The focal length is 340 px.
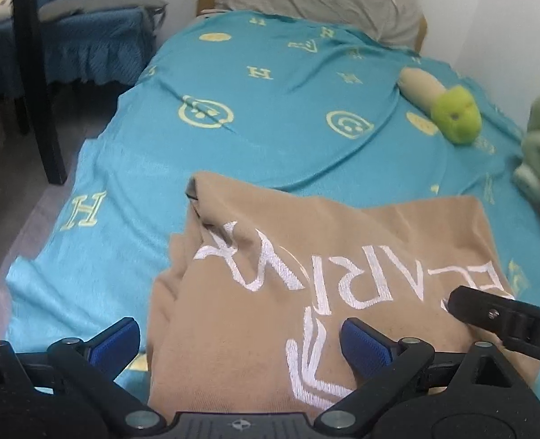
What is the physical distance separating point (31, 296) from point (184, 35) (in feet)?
2.235

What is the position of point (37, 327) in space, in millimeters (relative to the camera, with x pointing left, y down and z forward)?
(165, 76, 186)

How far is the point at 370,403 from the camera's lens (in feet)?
0.209

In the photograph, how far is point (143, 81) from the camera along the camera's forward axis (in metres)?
0.502

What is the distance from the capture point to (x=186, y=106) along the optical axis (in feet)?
1.384

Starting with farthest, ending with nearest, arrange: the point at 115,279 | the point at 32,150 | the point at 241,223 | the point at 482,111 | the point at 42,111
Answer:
the point at 32,150 > the point at 482,111 > the point at 42,111 > the point at 115,279 > the point at 241,223

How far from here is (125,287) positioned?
219mm

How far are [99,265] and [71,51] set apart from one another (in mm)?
872

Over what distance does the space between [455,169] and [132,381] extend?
1.657ft

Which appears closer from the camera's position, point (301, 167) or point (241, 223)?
point (241, 223)

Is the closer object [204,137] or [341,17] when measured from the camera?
[204,137]

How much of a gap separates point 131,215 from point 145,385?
15.0 centimetres

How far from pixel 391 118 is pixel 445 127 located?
0.432 ft

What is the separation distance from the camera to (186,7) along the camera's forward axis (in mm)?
1050

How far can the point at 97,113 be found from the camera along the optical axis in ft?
3.582

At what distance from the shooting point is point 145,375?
172 millimetres

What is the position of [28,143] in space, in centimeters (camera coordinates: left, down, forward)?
(83.8, -28.2, 92.2)

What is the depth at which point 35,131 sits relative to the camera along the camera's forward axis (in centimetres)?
68.7

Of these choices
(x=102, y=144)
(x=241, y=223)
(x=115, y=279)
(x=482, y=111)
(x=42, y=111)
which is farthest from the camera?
(x=482, y=111)

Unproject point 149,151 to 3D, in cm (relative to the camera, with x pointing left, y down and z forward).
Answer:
(13.0, -7.6, 34.2)

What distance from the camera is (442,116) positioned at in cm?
55.9

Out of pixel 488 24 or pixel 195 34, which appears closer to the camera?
pixel 195 34

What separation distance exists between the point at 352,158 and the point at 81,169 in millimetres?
323
